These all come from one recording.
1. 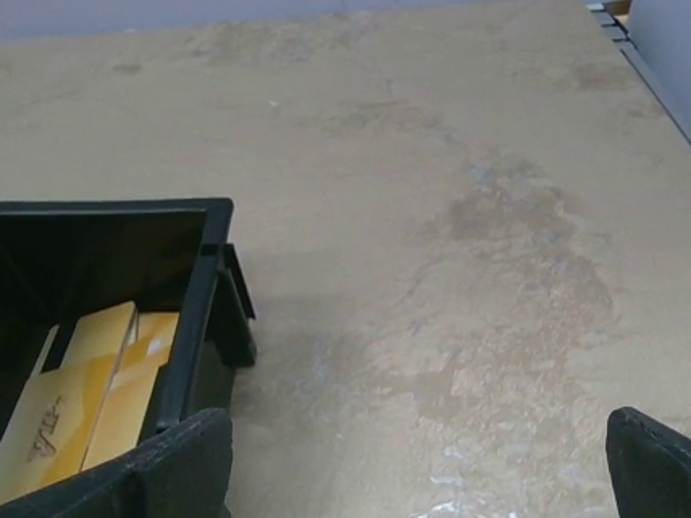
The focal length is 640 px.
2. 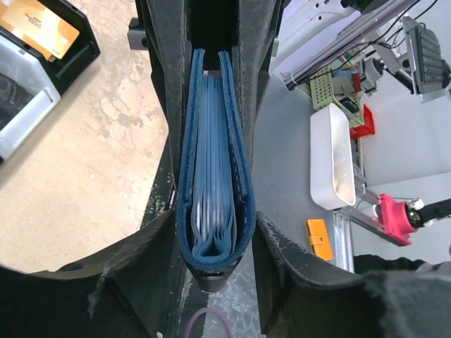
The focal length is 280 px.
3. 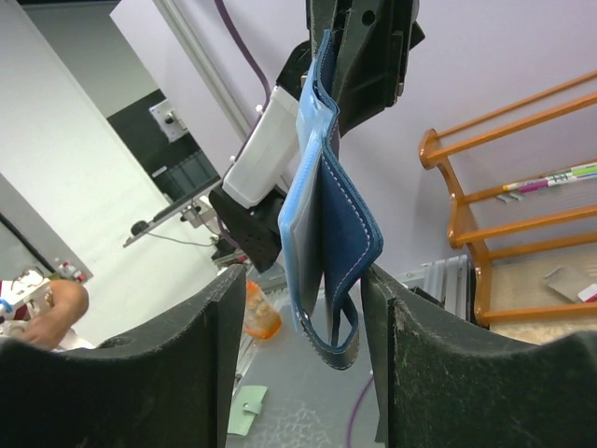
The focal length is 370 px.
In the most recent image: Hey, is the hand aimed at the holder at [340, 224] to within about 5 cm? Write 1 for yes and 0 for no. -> 1
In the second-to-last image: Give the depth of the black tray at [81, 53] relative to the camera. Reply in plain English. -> The black tray at [81, 53] is at a depth of 43.3 cm.
